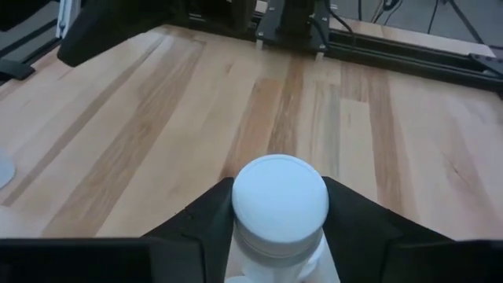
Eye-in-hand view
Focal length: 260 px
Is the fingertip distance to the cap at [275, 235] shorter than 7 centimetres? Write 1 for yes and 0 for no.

1

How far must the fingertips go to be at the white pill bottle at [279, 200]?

About 1.9 centimetres.

